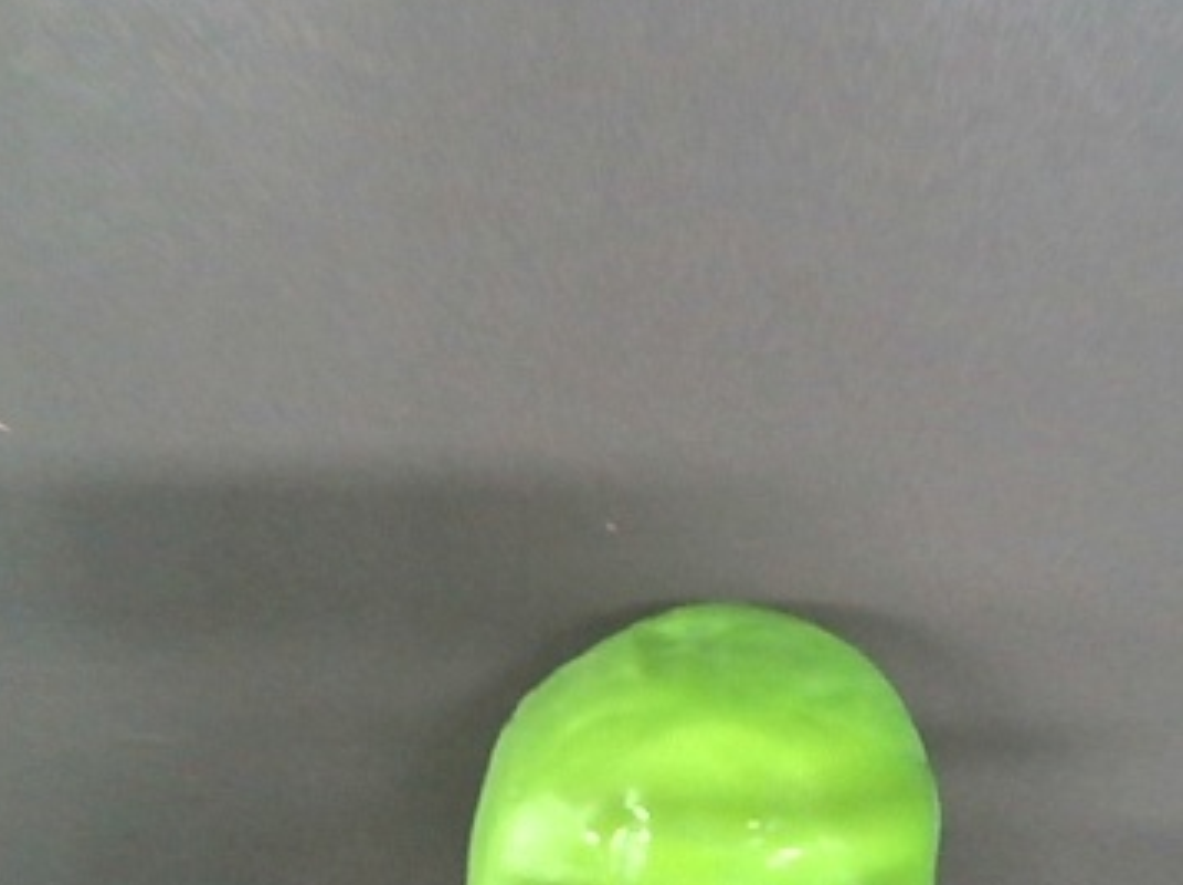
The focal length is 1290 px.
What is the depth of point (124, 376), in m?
0.226
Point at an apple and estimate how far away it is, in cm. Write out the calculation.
Location: (704, 856)
Edges: (468, 860), (936, 860)
Span in the image = 936 - 468 = 468 px
Physical span ≈ 6.7 cm
Depth = focal length × physical span / span in the image = 1290 × 6.7 / 468 = 18.5 cm
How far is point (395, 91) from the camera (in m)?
0.213
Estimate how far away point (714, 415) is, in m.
0.225
